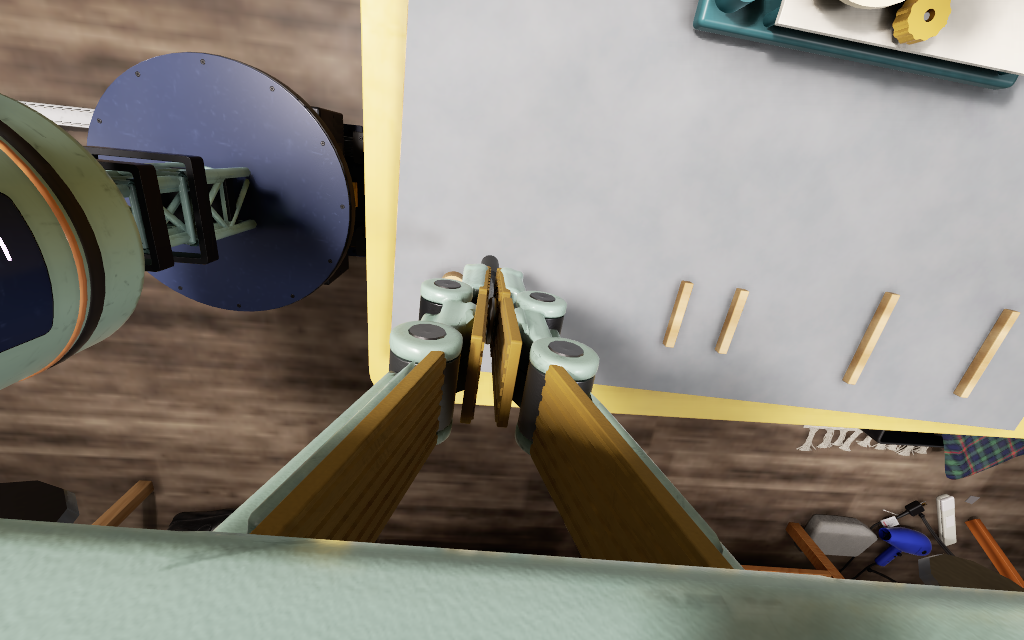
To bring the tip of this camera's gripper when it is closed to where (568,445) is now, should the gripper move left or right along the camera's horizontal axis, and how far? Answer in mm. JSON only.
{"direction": "right", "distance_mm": 24}

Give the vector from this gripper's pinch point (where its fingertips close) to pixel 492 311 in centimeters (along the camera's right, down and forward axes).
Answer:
(0.2, 0.1, -2.4)

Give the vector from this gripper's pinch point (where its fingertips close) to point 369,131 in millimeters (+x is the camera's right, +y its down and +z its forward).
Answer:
(-97, -137, 118)

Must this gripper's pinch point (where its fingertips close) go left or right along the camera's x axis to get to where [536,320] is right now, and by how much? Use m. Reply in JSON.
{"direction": "right", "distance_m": 0.019}

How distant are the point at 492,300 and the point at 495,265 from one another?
85mm

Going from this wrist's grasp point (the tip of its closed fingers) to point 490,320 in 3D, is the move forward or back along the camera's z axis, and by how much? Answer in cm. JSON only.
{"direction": "back", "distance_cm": 2.4}

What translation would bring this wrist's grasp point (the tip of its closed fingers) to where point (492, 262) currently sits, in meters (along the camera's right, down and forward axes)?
(-0.002, -0.032, 0.065)

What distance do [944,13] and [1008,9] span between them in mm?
56

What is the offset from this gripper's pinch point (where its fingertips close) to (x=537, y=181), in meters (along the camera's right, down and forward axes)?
(0.030, -0.102, 0.125)

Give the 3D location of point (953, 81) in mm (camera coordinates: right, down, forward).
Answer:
(322, -174, 307)

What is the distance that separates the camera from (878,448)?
1.477m

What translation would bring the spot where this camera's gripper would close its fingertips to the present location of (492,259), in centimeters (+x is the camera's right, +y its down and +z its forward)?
(-0.2, -3.5, 7.3)

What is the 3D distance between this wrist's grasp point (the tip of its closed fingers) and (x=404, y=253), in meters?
0.167

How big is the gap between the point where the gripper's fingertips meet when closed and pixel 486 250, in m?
0.152

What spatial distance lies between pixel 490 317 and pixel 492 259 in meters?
0.105

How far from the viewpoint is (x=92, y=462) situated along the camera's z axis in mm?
1353

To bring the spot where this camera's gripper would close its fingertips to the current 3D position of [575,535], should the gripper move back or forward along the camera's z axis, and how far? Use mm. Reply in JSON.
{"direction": "back", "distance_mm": 100}

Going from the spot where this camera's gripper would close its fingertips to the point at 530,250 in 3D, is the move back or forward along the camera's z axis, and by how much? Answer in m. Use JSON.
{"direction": "forward", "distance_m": 0.144}

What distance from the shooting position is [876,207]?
0.344m

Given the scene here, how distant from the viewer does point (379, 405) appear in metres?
0.087
